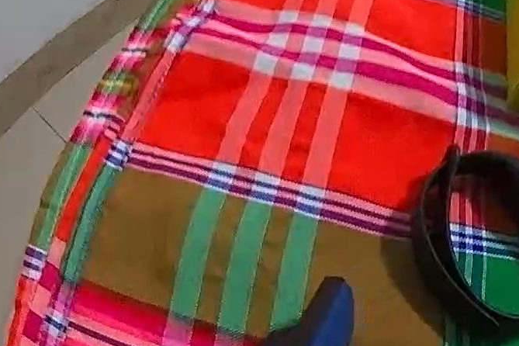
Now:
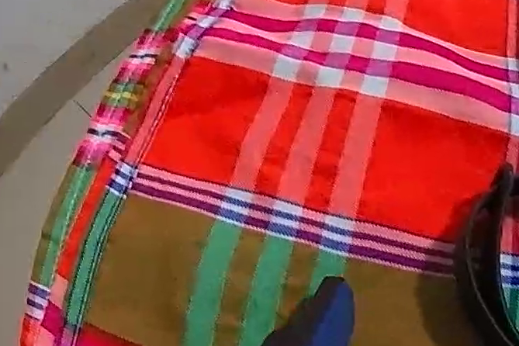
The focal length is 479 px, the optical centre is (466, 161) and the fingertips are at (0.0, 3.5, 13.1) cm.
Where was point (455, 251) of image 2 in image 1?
[412, 219]
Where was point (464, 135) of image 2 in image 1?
[418, 122]
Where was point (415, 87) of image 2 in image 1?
[376, 82]
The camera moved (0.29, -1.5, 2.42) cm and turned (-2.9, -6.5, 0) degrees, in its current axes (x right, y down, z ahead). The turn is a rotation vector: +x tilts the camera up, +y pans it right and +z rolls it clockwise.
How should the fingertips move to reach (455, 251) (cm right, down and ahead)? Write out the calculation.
Same point in image 1: (412, 219)
Lens distortion: small
With the camera's turn undone = (412, 219) rotated by (2.9, 6.5, 0) degrees = (467, 194)
Parallax in y = 194 - 251 = -57 px
Pixels from centre = 194 - 161 = 33 px
Depth = (focal length * move down - pixels from centre * move ahead) / parallax = (479 * (-1.5) - 33 * 2.42) / (-57) = (-718.5 - 79.86) / (-57) = -798.36 / (-57) = 14.0 cm
Right of the camera = (x - centre x) * depth / focal length = (455 - 466) * 14.0 / 479 = -0.3 cm
Down from the camera = (y - centre y) * depth / focal length = (251 - 161) * 14.0 / 479 = 2.6 cm
Offset = (right, down, depth) - fingertips = (-0.3, 2.6, 14.0) - (0.0, 3.5, 13.1) = (-0.3, -0.9, 0.9) cm
Would the fingertips close on that exact spot? maybe
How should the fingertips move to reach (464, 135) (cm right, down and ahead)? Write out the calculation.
Same point in image 1: (418, 122)
Lens distortion: small
With the camera's turn undone = (418, 122) rotated by (2.9, 6.5, 0) degrees = (472, 98)
Parallax in y = 98 - 135 = -37 px
Pixels from centre = 98 - 161 = -63 px
Depth = (focal length * move down - pixels from centre * move ahead) / parallax = (479 * (-1.5) - (-63) * 2.42) / (-37) = (-718.5 - (-152.46)) / (-37) = -566.04 / (-37) = 15.3 cm
Right of the camera = (x - centre x) * depth / focal length = (464 - 466) * 15.3 / 479 = -0.1 cm
Down from the camera = (y - centre y) * depth / focal length = (135 - 161) * 15.3 / 479 = -0.8 cm
Offset = (right, down, depth) - fingertips = (-0.1, -0.8, 15.3) - (0.0, 3.5, 13.1) = (-0.1, -4.3, 2.2) cm
Would the fingertips close on that exact spot? no
